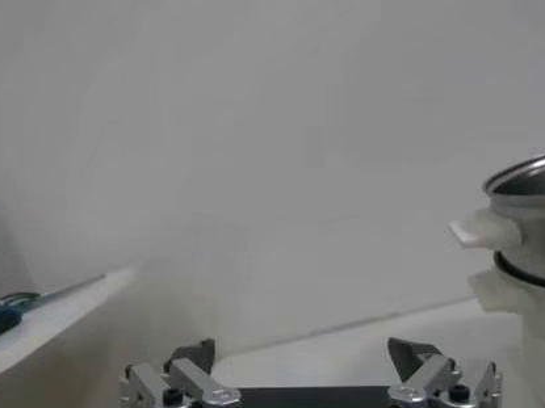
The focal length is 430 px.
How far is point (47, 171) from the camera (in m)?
0.739
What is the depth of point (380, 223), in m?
0.694
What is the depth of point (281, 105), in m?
0.674
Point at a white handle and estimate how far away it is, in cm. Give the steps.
Location: (490, 231)
Edges: (451, 229), (519, 229)
Apparent size = 519 − 451 = 68 px
True size ≈ 5.9 cm
Depth = focal length × true size ÷ apparent size = 430 × 5.9 ÷ 68 = 37.3 cm
